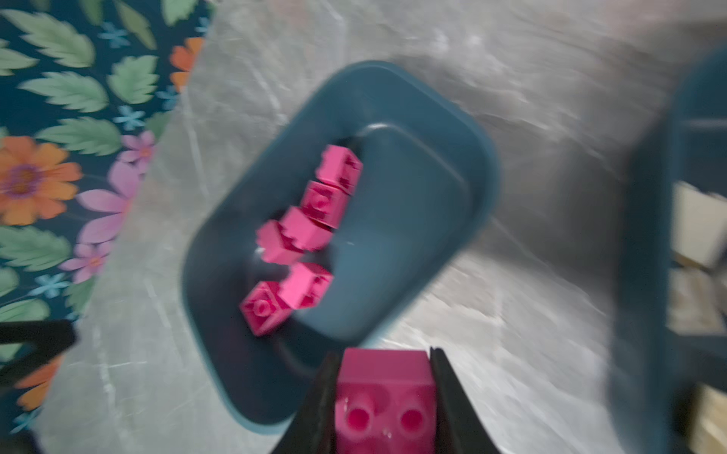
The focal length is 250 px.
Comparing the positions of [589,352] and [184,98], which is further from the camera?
[184,98]

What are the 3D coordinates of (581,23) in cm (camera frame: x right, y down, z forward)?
(17.7, -16.1, 22.3)

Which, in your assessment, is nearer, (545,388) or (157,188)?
(545,388)

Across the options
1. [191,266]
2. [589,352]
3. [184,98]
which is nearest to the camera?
[589,352]

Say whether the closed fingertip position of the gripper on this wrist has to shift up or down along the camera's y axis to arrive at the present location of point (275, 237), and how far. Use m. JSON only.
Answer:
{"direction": "up", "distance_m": 0.034}

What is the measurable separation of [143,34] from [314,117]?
39.4 cm

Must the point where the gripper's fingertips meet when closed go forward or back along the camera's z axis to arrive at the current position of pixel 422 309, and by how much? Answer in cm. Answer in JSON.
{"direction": "forward", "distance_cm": 11.5}

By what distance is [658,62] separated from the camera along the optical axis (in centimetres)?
19.8

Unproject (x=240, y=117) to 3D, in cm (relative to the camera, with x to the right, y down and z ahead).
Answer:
(-17.9, -12.3, 32.8)

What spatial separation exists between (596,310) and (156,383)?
0.419 metres

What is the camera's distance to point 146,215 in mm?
342

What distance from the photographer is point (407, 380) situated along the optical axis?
0.244 feet

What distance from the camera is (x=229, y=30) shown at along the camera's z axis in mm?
384

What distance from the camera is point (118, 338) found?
30.7 centimetres

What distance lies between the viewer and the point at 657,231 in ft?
0.465

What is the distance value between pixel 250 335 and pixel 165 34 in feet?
1.569

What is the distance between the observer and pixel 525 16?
24.0 centimetres

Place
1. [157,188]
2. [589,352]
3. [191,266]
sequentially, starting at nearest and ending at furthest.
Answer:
[589,352] → [191,266] → [157,188]

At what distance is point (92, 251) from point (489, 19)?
61.9 cm

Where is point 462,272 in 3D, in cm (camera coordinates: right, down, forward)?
(6.8, 4.1, 20.7)

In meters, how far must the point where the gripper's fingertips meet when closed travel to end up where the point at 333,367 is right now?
0.021

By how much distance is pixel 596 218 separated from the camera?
7.34 inches

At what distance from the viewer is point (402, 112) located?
22.6cm

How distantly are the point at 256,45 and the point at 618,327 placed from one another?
0.479 m

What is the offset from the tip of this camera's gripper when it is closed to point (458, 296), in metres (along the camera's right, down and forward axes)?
(0.064, 0.007, 0.110)

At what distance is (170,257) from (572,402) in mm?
414

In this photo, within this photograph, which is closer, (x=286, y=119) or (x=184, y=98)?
(x=286, y=119)
